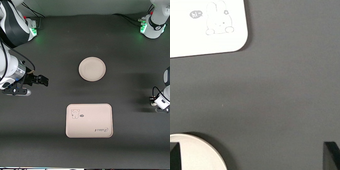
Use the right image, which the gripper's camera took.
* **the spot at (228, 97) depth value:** 50.9 centimetres
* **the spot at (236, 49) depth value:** 47.0 centimetres
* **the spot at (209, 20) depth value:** 47.1 centimetres
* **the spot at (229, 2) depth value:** 45.2 centimetres
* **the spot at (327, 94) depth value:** 45.9 centimetres
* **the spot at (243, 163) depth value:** 54.3 centimetres
